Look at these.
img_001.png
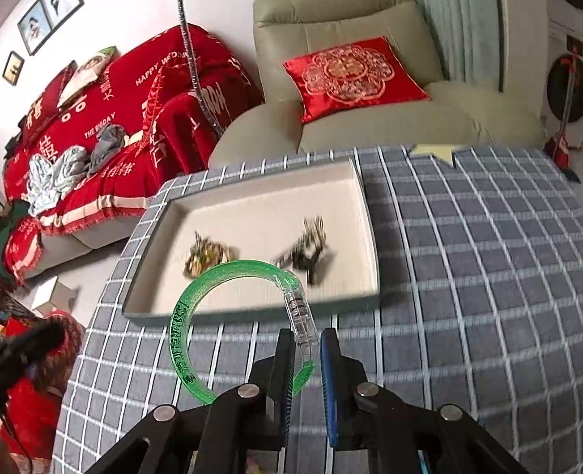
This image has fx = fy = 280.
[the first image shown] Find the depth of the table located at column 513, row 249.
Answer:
Around 23.3 centimetres.
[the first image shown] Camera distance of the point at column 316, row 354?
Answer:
Around 12.1 centimetres.
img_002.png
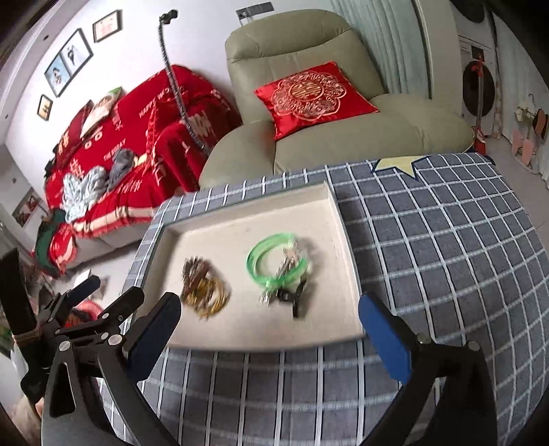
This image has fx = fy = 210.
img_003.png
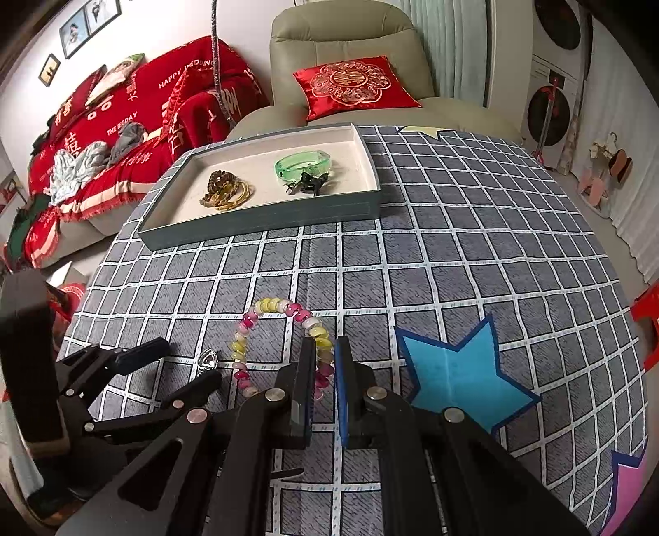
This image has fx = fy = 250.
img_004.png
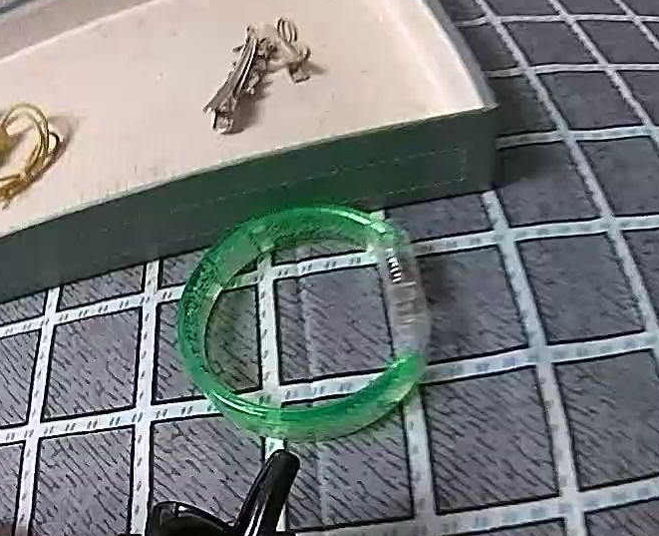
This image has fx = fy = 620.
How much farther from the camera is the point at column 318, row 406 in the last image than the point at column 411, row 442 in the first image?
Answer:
10.5 centimetres.
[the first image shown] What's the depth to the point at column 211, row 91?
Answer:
Around 101.0 centimetres.
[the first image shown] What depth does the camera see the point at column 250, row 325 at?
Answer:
Around 26.1 centimetres.
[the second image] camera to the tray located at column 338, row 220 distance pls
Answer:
Around 24.6 centimetres.
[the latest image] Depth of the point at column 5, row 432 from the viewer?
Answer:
Around 17.4 centimetres.
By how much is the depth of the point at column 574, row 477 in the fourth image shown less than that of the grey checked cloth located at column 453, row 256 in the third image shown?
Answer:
6.9 centimetres.
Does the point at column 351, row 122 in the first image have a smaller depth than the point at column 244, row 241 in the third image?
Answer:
Nope.
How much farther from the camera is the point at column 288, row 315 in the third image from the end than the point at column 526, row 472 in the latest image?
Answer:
6.5 centimetres.
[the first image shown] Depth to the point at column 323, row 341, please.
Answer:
Around 10.6 centimetres.
